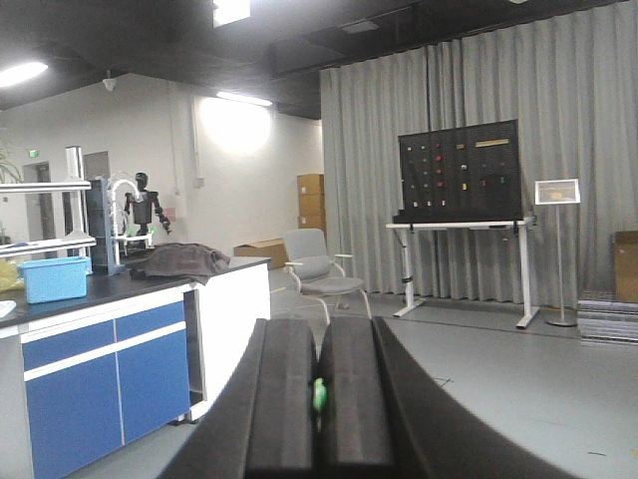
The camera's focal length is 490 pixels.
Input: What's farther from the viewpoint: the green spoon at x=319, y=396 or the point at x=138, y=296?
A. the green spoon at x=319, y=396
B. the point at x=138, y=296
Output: B
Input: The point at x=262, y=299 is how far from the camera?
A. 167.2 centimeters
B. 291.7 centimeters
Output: B
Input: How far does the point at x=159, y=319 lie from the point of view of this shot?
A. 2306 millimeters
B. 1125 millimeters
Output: A
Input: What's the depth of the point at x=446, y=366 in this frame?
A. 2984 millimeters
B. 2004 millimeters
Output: A
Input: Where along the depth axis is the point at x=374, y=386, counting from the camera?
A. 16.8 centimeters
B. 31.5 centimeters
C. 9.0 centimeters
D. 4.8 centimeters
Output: C
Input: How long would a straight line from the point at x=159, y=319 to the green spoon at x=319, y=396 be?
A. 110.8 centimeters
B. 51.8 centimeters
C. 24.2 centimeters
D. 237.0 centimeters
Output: D
